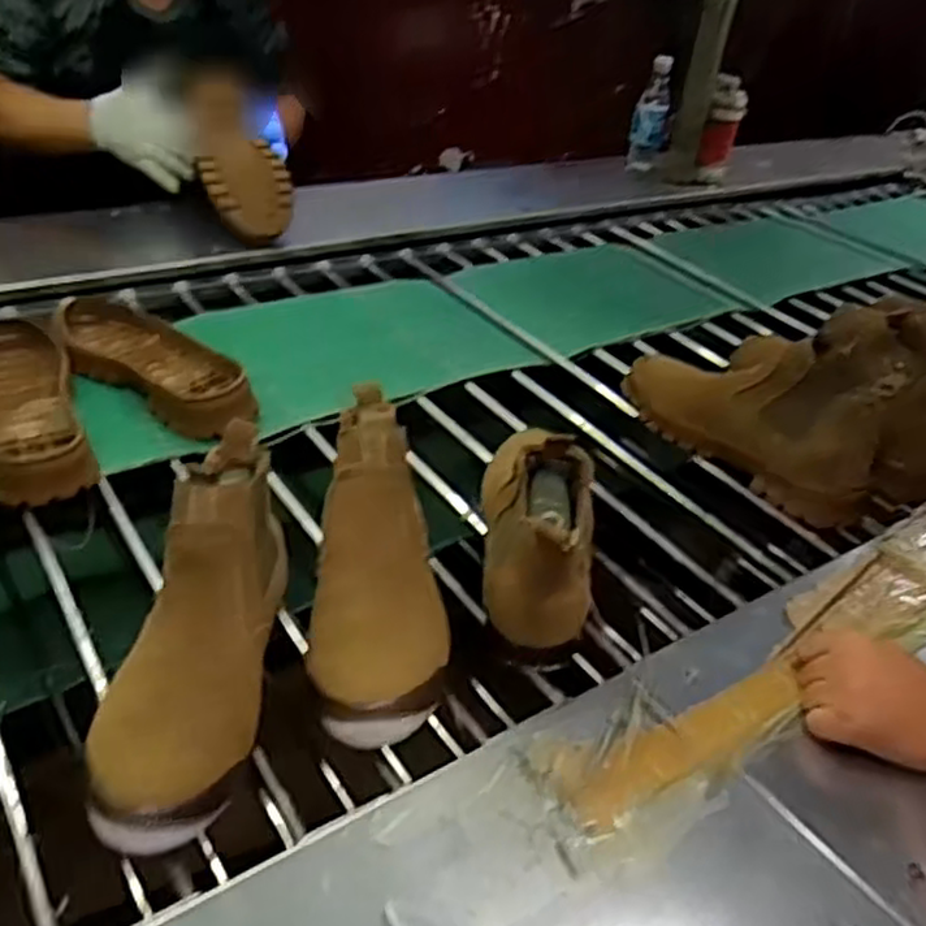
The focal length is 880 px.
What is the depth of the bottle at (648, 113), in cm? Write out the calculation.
Opposite edges: (659, 54), (642, 171)
True size ≈ 23.2 cm
Size in pixels = √((659 - 642)² + (171 - 54)²) = 118 px
Distance = focal length × true size / size in pixels = 880 × 23.2 / 118 = 173.0 cm
